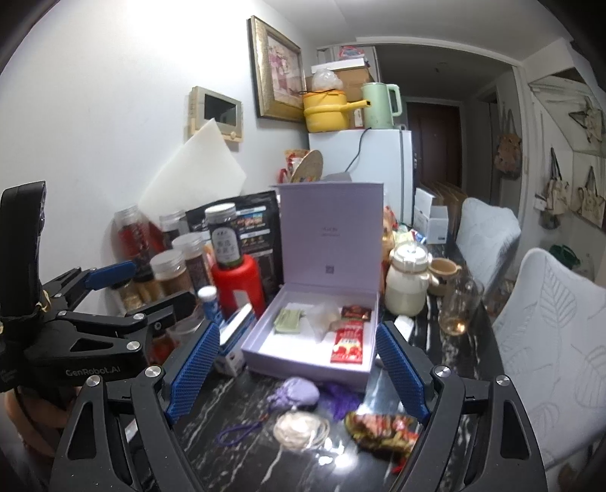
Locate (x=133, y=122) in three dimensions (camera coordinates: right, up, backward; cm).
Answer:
(-37.4, 28.5, -36.5)

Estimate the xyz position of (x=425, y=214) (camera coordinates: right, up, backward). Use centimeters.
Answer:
(48.1, 12.8, -82.5)

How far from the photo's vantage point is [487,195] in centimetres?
232.4

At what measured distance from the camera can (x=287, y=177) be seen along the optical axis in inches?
40.33

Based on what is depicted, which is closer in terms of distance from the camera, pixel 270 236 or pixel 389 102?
pixel 270 236

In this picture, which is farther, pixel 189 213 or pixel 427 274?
pixel 189 213

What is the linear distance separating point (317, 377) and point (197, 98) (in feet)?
2.327

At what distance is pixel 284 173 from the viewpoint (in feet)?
3.364

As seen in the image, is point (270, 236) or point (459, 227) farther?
point (459, 227)

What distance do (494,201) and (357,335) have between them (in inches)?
117.21

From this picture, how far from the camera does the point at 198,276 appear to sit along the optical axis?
14.95 inches

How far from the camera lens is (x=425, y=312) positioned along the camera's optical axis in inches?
18.74

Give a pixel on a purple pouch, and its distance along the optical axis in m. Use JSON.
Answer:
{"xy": [297, 392], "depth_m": 0.297}

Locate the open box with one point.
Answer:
(303, 356)

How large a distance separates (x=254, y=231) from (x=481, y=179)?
3360 millimetres

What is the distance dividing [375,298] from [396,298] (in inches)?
1.94

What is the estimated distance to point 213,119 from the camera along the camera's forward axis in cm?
55.9

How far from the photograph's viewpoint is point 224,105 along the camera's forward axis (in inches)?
23.56

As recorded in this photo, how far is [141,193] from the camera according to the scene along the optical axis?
1.390ft

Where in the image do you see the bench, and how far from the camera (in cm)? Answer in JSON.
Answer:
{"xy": [464, 355], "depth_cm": 33.6}
